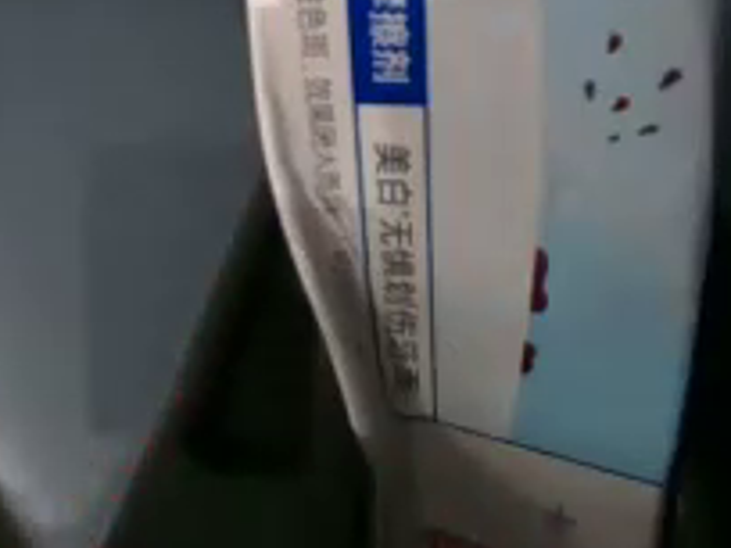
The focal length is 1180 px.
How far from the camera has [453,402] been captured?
0.085 meters

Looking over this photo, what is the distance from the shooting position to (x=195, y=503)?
0.082 metres

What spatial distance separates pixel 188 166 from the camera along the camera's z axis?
22.5 centimetres

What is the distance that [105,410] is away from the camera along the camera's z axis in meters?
0.218

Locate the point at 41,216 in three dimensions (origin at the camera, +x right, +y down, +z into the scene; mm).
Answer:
(-59, -11, 218)

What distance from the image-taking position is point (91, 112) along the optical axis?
221 millimetres

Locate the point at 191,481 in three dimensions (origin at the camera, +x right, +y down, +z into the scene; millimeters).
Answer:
(-12, 14, 83)

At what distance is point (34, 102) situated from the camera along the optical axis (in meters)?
0.218

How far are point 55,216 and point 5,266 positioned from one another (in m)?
0.013

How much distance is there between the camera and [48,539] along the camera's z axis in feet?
0.706

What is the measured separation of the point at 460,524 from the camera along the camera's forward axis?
9.1cm

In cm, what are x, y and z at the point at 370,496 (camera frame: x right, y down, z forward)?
(0.1, 1.6, 8.9)

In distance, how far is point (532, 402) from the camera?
8.3 centimetres
